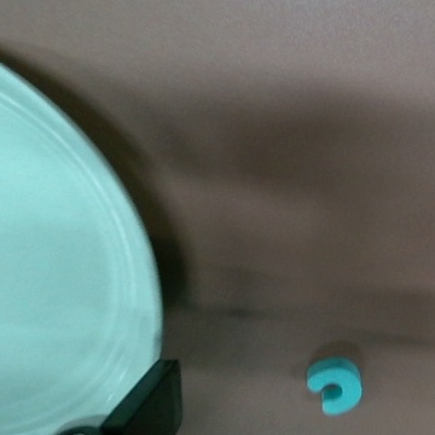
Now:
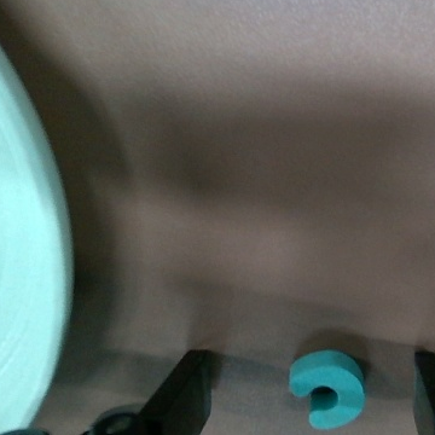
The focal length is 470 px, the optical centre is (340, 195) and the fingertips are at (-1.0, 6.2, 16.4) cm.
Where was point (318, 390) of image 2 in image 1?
[329, 386]
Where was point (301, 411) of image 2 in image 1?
[315, 401]
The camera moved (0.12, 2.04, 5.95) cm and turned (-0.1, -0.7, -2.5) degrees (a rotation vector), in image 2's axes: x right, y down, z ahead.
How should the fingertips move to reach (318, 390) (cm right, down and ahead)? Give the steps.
Same point in image 1: (329, 386)
Lens distortion: small, but the point shifts too little to triangulate reliably
Depth by eye ≈ 15.4 cm
Right of the camera = (x - centre x) × depth / focal length = (318 - 340) × 15.4 / 470 = -0.7 cm
Down from the camera = (y - centre y) × depth / focal length = (390 - 195) × 15.4 / 470 = 6.4 cm
Offset = (right, down, depth) - fingertips = (-0.7, 6.4, 15.4) - (-1.0, 6.2, 16.4) = (0.3, 0.2, -1.0) cm
Between the fingers? yes
